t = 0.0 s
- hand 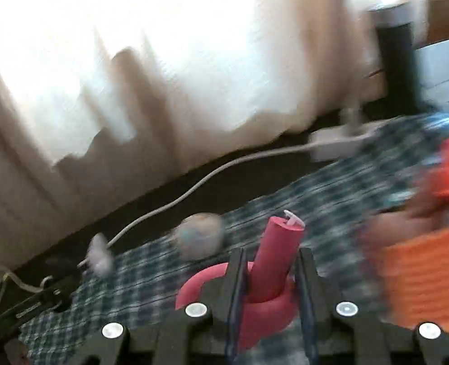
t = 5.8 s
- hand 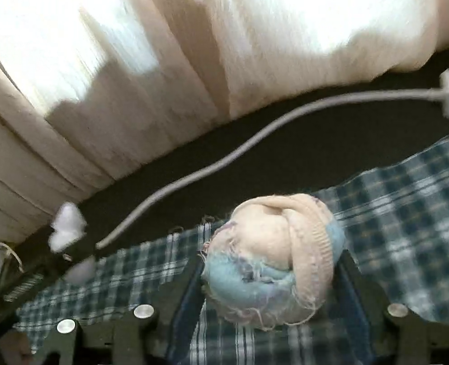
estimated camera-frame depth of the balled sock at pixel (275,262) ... 96 millimetres
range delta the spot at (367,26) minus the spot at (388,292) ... 55 millimetres
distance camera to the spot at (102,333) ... 70 millimetres
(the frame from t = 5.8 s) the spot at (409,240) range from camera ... 146 millimetres
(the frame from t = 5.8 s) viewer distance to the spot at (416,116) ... 203 millimetres
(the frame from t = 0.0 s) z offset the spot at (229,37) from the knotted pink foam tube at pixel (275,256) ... 207 millimetres
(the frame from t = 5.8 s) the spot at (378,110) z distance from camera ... 231 millimetres
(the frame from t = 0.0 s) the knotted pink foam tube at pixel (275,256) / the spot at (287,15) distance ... 373 millimetres
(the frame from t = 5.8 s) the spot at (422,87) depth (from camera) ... 217 millimetres
